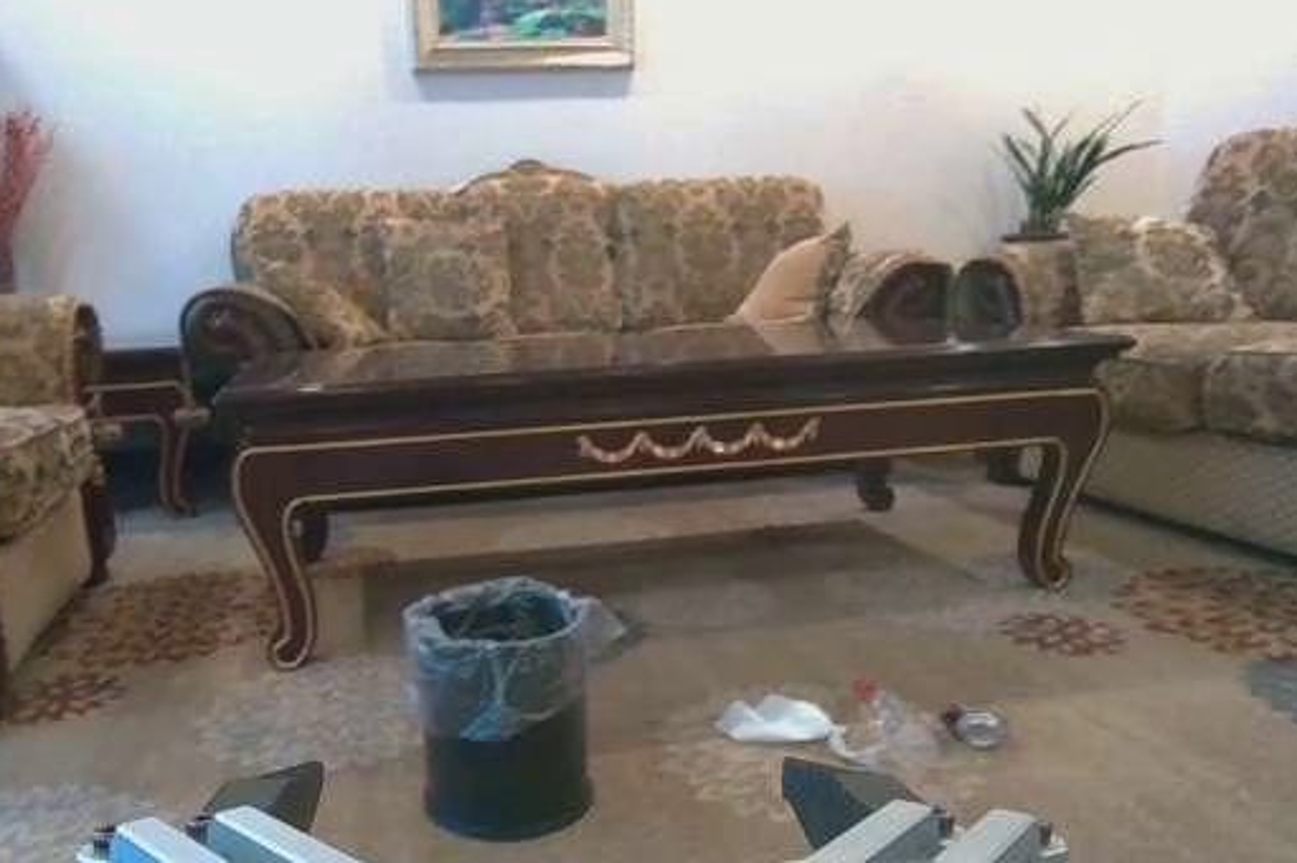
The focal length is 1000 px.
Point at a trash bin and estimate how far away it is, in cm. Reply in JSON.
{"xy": [526, 742], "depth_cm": 121.9}
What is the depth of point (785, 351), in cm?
187.2
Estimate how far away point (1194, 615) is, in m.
1.873
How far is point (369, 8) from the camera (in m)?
3.452
